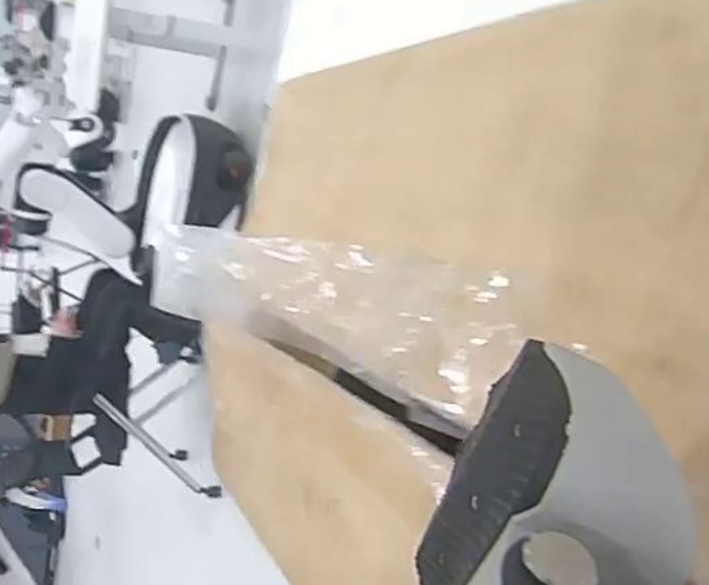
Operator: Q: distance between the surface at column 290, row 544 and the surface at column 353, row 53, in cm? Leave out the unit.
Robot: 47.1
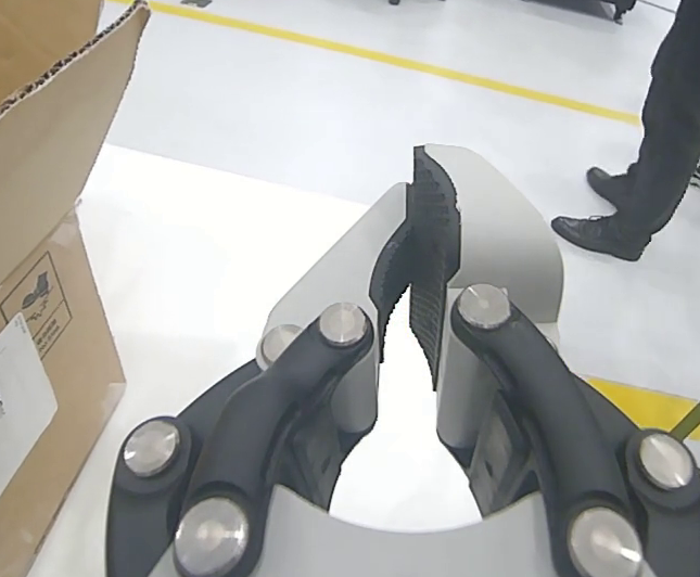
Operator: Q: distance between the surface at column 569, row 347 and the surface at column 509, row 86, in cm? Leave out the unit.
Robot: 136.4
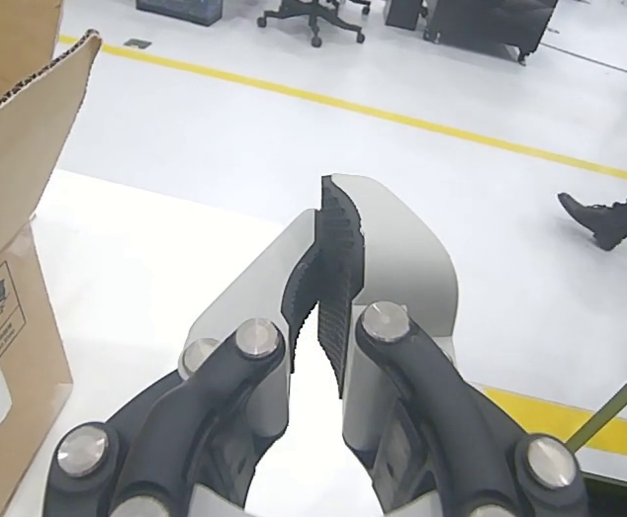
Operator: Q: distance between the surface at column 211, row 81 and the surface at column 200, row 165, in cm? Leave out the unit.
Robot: 70.0
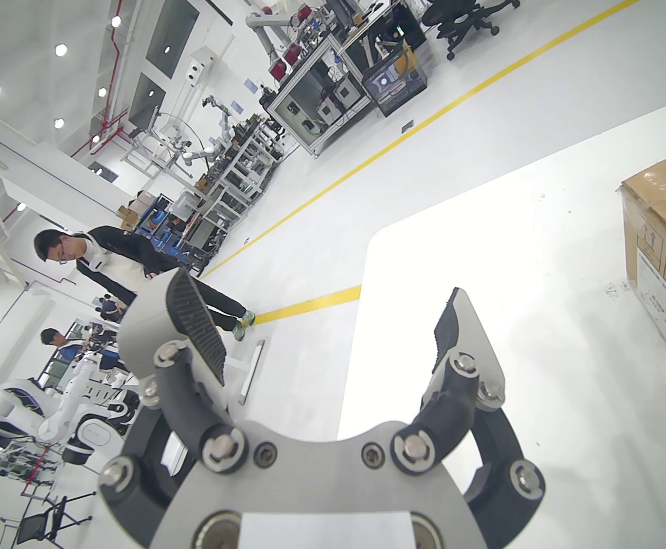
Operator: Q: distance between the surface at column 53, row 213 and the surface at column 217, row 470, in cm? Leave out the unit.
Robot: 681.3
